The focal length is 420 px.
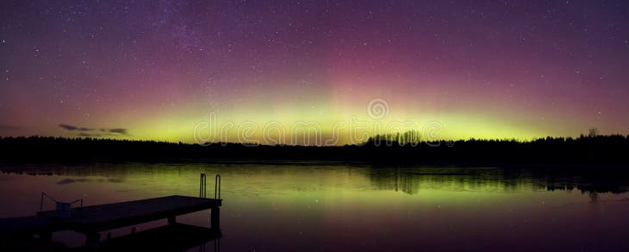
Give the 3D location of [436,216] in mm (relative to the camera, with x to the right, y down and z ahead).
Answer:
(5231, 3863, 18014)

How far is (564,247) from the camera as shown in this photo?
12452 millimetres

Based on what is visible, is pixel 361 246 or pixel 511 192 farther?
pixel 511 192

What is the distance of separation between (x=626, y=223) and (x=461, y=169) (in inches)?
1694

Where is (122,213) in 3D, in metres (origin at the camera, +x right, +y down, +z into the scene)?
(-5.60, 2.56, 12.51)

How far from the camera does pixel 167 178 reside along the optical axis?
37.7m

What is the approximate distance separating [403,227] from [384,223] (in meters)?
0.98

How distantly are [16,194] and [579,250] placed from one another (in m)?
27.3

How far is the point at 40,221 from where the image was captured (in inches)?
446

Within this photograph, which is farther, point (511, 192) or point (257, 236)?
point (511, 192)

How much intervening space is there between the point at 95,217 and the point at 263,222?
6388 mm

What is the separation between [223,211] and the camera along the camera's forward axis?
19.0 m

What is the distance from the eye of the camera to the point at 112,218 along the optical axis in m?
11.6

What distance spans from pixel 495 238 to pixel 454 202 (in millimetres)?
8692

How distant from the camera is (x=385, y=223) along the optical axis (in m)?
16.4

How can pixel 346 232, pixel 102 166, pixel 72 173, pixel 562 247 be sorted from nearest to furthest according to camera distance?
1. pixel 562 247
2. pixel 346 232
3. pixel 72 173
4. pixel 102 166

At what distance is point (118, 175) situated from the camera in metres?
39.9

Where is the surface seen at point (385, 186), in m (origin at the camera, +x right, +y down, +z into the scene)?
(5.16, 4.41, 30.54)

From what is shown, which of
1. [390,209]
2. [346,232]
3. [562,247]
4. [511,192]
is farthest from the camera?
[511,192]

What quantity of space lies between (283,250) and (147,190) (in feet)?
59.0

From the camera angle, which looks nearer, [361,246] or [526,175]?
[361,246]

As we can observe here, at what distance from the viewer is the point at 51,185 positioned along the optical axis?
2931 cm

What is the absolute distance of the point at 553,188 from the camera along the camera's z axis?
29.8 meters
